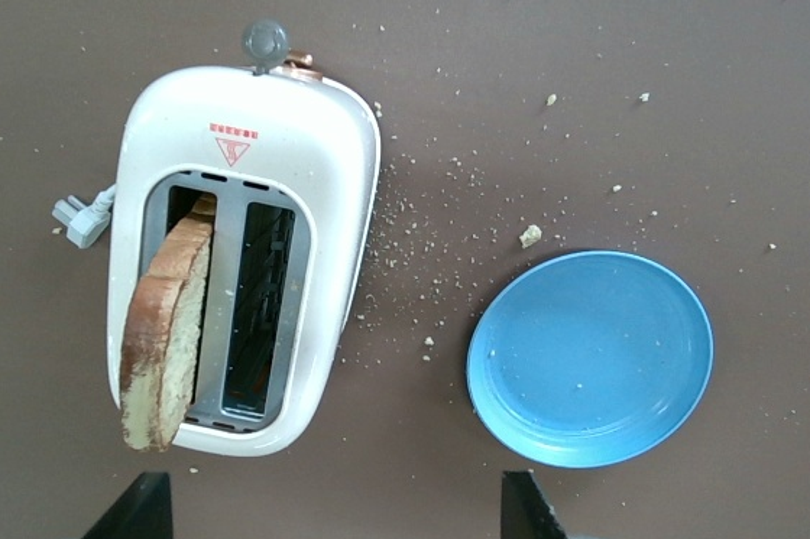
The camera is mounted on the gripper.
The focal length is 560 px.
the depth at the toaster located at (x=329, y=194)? ~11.0 inches
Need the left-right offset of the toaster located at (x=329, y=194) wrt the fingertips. 0.5 inches left
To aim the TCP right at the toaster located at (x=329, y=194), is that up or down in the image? up
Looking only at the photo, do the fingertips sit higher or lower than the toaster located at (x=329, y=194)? lower
